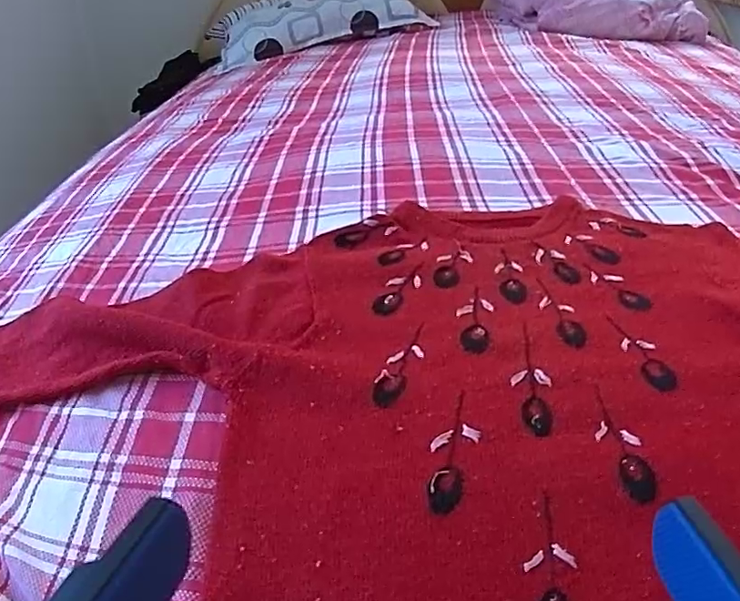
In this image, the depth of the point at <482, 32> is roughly 136cm.
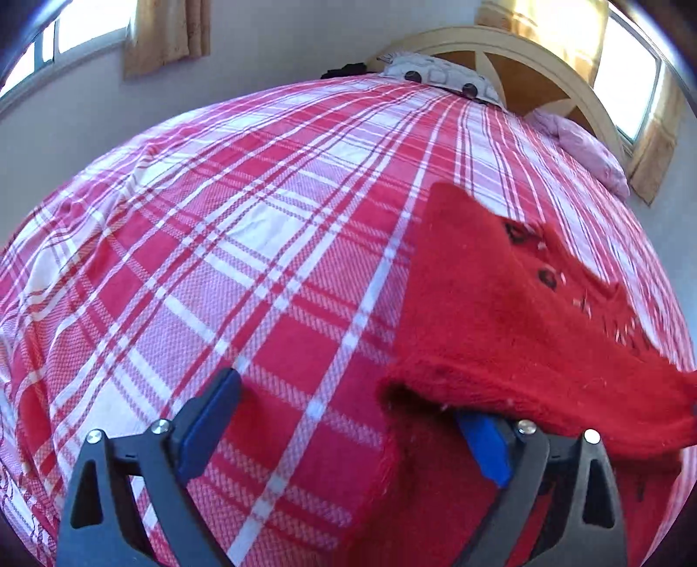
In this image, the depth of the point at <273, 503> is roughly 9cm.
